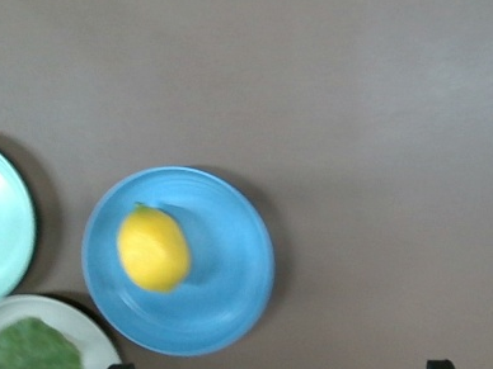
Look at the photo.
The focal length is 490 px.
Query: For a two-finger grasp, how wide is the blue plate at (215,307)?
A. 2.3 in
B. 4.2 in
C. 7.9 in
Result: C
